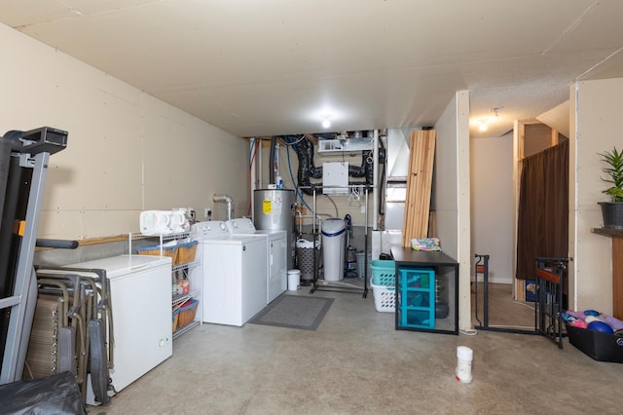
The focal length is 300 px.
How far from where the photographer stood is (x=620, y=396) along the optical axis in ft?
6.26

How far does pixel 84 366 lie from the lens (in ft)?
5.60

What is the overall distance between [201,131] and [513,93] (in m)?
3.72

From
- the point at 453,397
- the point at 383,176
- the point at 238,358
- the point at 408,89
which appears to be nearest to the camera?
the point at 453,397

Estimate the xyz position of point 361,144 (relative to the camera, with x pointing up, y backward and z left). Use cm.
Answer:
(104, -493, -83)

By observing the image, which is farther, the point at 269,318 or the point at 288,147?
the point at 288,147

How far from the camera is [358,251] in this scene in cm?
519

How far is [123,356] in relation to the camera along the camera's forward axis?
201 cm

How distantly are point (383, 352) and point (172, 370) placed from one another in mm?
1685

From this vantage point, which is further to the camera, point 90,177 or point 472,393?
point 90,177

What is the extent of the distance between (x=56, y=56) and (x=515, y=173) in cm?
522

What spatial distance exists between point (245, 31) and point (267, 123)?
2189mm

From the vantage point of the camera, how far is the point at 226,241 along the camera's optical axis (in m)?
3.11

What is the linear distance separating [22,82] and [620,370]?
4.78 m

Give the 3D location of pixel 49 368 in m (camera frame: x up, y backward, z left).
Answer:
(-0.94, -1.73, 1.53)

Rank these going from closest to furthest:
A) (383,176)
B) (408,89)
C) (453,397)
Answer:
(453,397) → (408,89) → (383,176)

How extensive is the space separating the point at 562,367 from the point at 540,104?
9.15 ft

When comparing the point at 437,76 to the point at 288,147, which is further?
the point at 288,147

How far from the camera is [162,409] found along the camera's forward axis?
5.96 ft

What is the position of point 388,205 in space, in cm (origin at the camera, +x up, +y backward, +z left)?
(4, -462, -121)

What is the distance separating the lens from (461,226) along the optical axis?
3.02m

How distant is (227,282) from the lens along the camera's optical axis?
10.2 feet

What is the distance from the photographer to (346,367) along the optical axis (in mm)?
2283
